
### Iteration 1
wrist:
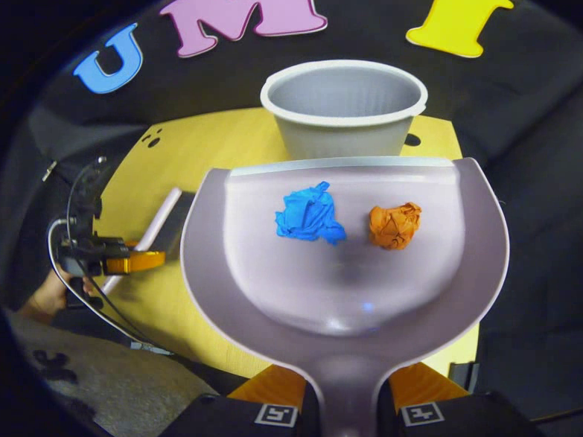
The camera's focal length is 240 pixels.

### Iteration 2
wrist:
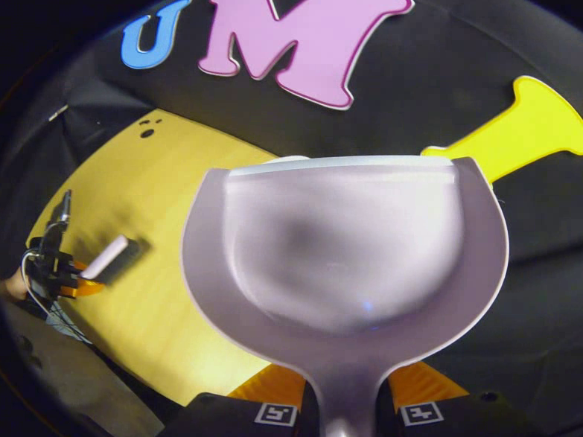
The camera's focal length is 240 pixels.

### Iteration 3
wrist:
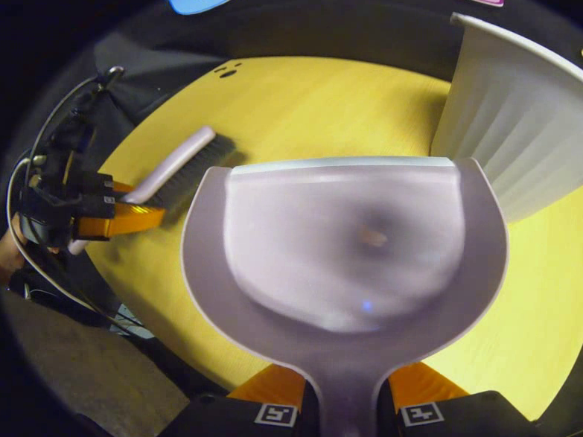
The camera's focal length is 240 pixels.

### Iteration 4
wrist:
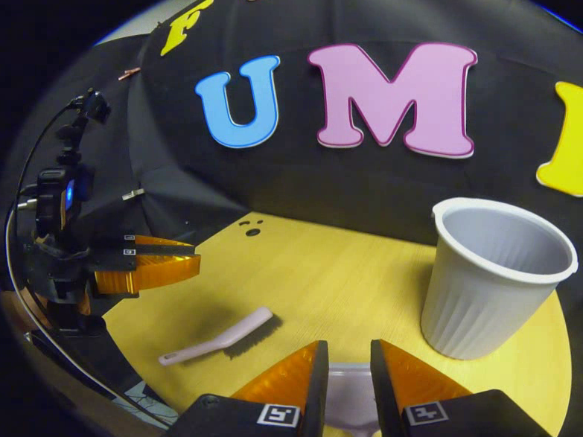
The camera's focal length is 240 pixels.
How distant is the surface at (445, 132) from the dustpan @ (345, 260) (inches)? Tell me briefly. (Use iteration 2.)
Roughly 11.8 inches.
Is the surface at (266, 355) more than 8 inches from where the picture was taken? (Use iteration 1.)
no
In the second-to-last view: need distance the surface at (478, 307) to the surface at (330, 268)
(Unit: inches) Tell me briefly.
Roughly 4.3 inches.
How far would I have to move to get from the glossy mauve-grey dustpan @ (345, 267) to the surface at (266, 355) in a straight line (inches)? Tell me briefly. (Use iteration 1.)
Roughly 3.4 inches in a straight line.
